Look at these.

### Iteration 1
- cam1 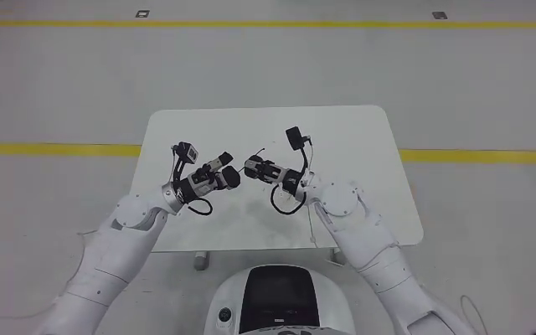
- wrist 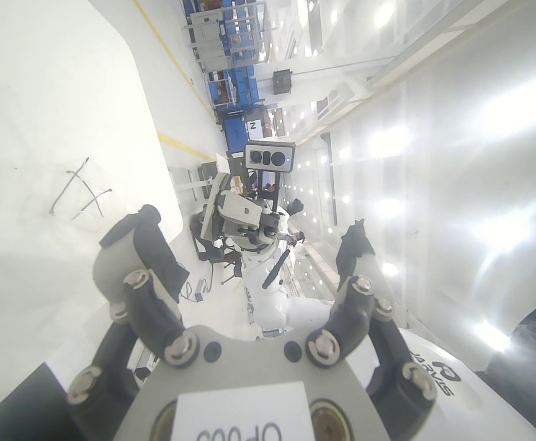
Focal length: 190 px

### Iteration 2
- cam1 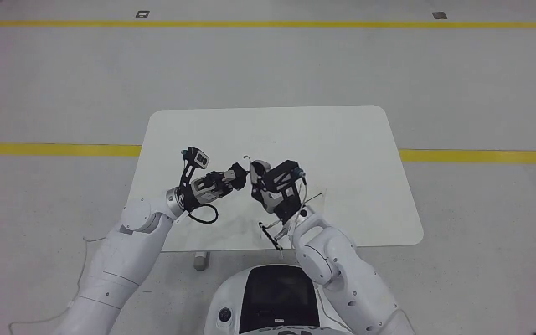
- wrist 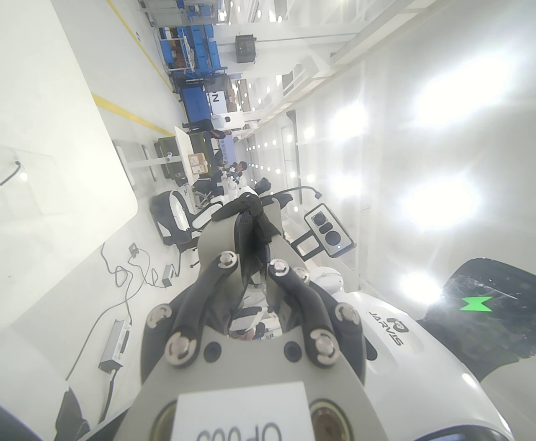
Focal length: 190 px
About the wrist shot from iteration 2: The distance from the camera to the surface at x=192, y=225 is 2.587 m.
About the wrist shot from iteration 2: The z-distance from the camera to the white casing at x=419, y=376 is 0.293 m.
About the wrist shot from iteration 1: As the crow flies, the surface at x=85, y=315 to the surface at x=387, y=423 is 0.393 m.
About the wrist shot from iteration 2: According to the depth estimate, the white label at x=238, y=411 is 0.051 m from the camera.
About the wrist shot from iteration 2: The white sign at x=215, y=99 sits 5.955 m from the camera.
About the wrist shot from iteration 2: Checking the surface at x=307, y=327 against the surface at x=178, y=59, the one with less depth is the surface at x=307, y=327.
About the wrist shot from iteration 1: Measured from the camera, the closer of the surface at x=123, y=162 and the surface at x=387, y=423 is the surface at x=387, y=423.
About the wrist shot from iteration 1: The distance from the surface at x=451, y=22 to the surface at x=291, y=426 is 5.356 m.
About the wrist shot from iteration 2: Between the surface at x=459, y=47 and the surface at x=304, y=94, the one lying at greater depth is the surface at x=304, y=94.
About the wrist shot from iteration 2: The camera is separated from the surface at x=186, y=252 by 3.152 m.
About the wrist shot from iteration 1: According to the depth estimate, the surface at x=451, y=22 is 3.000 m from the camera.
